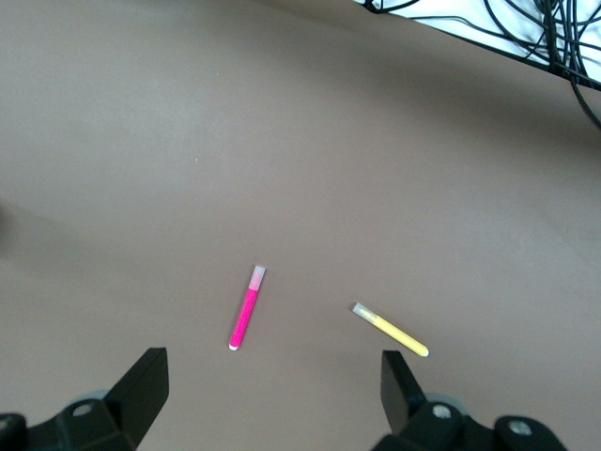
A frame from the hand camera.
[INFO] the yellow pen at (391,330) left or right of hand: right
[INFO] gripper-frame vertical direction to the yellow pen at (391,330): down
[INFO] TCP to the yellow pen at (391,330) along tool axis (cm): 37
